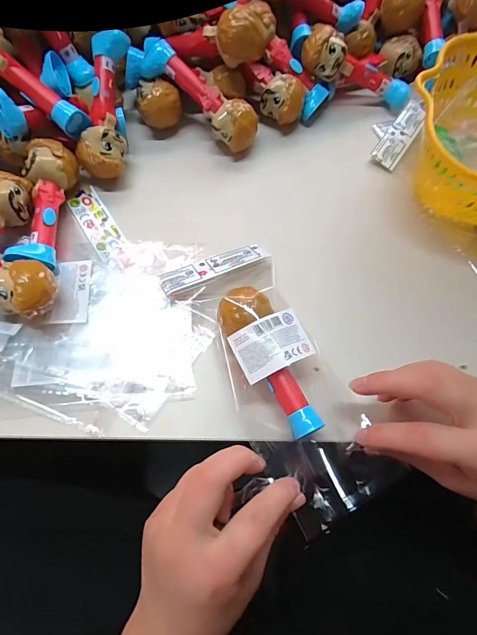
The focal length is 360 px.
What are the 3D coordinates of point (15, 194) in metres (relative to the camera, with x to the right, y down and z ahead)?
(-0.194, -0.107, 0.315)

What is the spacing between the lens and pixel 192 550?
0.637ft

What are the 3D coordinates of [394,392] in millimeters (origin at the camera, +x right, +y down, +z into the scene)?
(103, 50, 239)

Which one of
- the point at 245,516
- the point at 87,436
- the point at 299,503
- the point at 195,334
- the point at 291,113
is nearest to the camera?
the point at 245,516

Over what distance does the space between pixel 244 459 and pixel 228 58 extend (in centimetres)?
37.0

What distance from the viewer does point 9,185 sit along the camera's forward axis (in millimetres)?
312

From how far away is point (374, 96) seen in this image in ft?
1.401

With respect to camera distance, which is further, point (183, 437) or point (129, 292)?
point (129, 292)

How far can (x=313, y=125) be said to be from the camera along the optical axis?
41.3 cm

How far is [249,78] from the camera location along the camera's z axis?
1.270ft

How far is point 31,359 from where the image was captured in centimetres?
28.7

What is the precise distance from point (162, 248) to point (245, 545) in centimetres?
24.5

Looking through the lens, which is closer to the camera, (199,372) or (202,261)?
(199,372)

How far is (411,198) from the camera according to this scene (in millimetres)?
376

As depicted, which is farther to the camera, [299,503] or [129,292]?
[129,292]

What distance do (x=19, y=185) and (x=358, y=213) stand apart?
325 mm

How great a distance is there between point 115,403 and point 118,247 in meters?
0.144

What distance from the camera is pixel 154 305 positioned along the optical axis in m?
0.313

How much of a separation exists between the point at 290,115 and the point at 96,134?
199 millimetres

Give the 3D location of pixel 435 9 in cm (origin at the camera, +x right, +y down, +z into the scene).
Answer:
(22.2, -34.7, 40.8)

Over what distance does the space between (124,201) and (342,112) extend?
278 millimetres

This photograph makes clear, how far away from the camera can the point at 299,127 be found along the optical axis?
1.351 feet

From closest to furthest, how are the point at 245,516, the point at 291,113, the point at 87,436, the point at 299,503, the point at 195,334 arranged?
the point at 245,516 < the point at 299,503 < the point at 87,436 < the point at 195,334 < the point at 291,113
